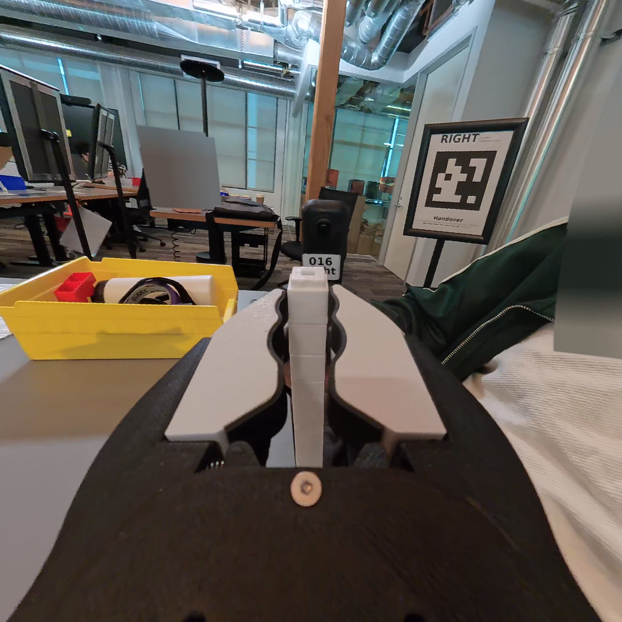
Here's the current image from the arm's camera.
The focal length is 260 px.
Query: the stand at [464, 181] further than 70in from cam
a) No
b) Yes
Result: a
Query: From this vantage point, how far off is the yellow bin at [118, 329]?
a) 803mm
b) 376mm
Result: b
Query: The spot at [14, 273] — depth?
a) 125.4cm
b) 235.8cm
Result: b
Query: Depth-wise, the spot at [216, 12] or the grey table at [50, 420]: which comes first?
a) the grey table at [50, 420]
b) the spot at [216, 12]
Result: a
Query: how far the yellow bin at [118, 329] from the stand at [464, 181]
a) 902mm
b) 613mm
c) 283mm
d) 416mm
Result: a
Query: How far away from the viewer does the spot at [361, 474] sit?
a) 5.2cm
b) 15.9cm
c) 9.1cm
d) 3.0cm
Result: a
